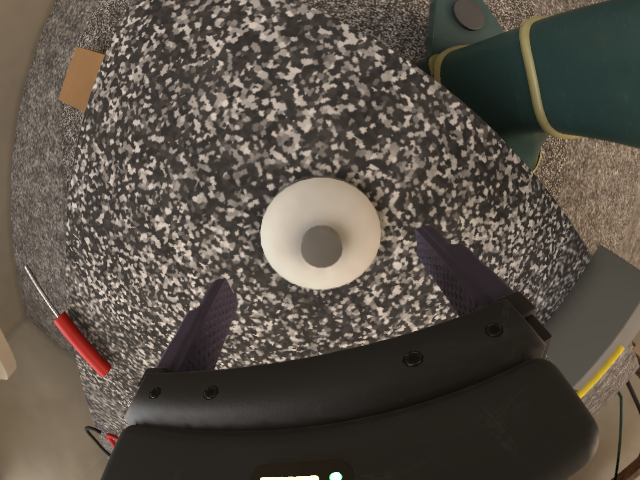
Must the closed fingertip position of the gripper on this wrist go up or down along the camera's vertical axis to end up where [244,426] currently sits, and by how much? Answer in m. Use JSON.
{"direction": "down", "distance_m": 0.024}

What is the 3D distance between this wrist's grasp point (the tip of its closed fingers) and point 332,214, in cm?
4.7

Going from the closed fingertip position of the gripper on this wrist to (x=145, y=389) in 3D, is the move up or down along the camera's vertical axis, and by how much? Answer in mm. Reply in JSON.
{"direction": "down", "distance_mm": 29}

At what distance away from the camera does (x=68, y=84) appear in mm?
583

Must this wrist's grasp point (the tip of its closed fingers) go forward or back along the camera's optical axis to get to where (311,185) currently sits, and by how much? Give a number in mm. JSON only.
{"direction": "forward", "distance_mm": 29}

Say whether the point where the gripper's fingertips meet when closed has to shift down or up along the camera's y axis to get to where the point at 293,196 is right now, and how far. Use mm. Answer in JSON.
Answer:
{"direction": "up", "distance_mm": 46}

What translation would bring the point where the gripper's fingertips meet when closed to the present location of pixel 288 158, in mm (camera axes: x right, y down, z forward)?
(-23, -74, 34)

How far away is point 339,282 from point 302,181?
0.268ft

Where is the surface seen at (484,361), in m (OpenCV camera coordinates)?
(0.034, 0.025, 0.046)

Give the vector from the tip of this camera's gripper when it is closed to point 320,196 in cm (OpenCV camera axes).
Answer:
(0.0, -4.6, 2.9)

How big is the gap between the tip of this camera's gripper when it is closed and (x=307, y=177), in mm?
72

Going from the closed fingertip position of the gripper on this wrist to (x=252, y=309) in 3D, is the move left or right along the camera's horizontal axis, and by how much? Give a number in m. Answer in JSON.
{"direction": "left", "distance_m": 0.062}

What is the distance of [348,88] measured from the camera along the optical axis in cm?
16.7

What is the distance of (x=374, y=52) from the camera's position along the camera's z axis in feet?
0.514

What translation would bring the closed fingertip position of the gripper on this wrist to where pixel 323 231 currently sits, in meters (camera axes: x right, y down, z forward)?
(0.001, -0.022, 0.025)

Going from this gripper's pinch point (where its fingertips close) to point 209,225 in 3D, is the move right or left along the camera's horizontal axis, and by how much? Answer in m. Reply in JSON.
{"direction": "left", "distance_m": 0.089}

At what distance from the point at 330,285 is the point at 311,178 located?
0.083 m

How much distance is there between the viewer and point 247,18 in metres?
0.143

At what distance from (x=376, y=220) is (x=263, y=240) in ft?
0.275

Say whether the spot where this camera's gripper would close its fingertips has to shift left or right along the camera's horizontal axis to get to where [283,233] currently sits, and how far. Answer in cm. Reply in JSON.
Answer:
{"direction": "left", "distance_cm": 2.6}
